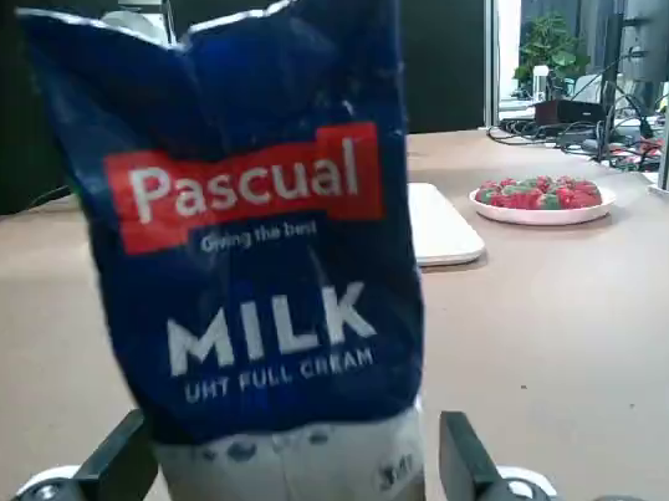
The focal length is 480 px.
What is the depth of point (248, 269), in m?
0.100
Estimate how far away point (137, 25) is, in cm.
109.0
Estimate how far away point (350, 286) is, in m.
0.104
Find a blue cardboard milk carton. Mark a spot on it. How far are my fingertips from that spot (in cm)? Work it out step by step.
Where the fingertips would meet: pixel (302, 415), depth ≈ 15.6 cm
Blue cardboard milk carton: pixel (253, 234), depth ≈ 9.9 cm
Ahead = object depth - fingertip depth = 9.9 - 15.6 = -5.7 cm
Right of the fingertips ≈ -0.7 cm
Down from the fingertips ≈ -5.7 cm
Total distance = sqrt(ahead^2 + right^2 + down^2) = sqrt((-5.7)^2 + (-0.7)^2 + (-5.7)^2) = 8.1 cm
